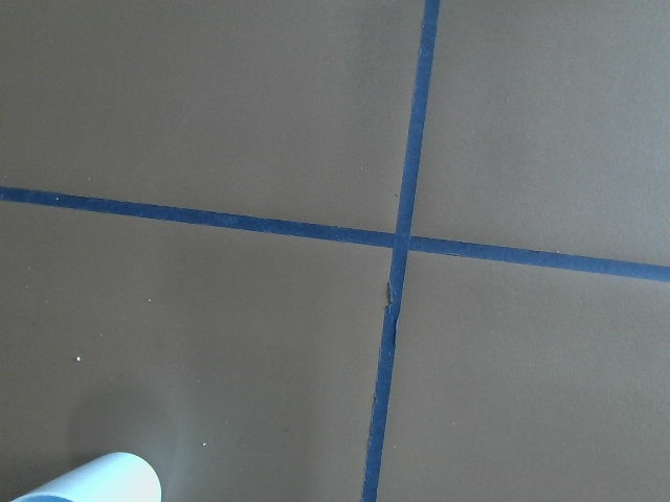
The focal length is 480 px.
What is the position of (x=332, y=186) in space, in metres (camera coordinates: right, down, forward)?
(-0.003, -0.044, 0.336)

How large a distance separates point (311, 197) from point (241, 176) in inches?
2.02

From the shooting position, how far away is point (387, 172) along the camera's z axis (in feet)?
1.096

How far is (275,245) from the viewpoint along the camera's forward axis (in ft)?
1.105

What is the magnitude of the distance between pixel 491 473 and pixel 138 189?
313 millimetres

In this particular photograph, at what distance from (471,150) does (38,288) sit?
0.320m

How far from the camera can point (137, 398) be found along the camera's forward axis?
1.115ft

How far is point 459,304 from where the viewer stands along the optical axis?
0.330 m

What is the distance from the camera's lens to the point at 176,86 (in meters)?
0.342

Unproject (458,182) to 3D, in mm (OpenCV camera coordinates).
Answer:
(83, -46, 332)

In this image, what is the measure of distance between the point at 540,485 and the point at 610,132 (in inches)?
9.61

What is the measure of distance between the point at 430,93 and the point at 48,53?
0.274 metres

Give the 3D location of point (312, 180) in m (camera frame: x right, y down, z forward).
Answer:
(-0.017, -0.048, 0.336)

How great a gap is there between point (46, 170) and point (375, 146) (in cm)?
23.5

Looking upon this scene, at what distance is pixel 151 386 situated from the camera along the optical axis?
34.0cm

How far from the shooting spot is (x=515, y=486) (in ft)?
1.073

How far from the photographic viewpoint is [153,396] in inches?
13.36

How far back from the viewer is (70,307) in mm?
343
